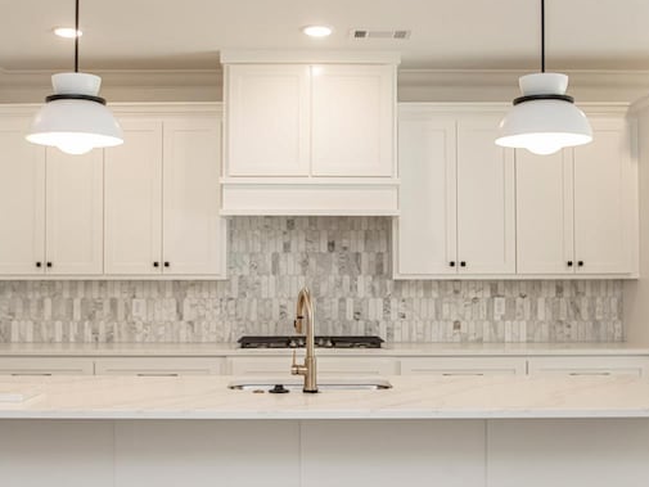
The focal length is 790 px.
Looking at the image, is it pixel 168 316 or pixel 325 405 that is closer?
pixel 325 405

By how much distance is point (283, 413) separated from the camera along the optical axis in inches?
100.0

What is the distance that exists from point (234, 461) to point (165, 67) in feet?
9.91

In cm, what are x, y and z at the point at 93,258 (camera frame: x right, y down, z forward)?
(-143, 10, 484)

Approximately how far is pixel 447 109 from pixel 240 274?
5.55ft

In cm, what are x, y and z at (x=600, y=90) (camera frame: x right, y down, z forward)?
(182, -101, 527)

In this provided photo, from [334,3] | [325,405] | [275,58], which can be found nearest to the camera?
[325,405]

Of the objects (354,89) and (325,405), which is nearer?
(325,405)

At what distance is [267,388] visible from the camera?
322cm

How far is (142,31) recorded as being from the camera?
14.1 feet

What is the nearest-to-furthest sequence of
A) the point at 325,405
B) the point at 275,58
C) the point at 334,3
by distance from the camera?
the point at 325,405, the point at 334,3, the point at 275,58

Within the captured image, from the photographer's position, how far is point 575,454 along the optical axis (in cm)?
285

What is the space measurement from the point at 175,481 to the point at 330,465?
558mm

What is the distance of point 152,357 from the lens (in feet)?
15.1

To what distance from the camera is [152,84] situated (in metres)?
5.18

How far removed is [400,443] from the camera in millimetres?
2824

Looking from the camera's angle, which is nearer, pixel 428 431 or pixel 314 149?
pixel 428 431

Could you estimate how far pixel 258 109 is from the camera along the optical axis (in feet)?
15.4

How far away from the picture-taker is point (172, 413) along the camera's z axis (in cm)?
255

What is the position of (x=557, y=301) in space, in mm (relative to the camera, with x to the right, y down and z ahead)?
(1536, 382, 5267)

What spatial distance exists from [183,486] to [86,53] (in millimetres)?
2910

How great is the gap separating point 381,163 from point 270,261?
3.36ft

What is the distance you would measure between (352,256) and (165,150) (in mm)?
1388
